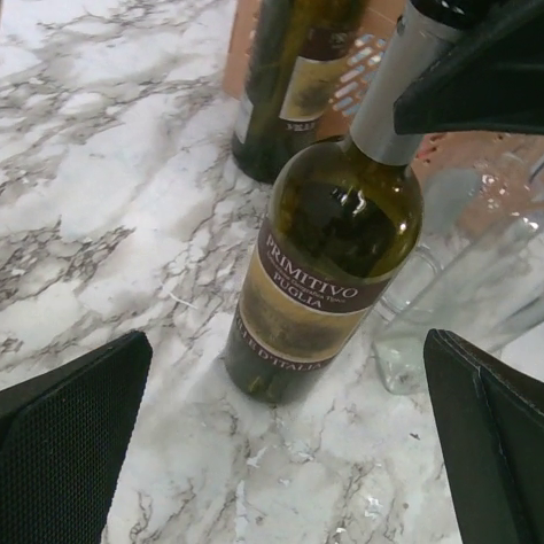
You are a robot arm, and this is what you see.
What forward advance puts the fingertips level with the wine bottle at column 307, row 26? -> 10.6 inches
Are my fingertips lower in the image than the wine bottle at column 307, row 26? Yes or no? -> Yes
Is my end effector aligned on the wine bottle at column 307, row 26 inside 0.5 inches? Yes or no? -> No
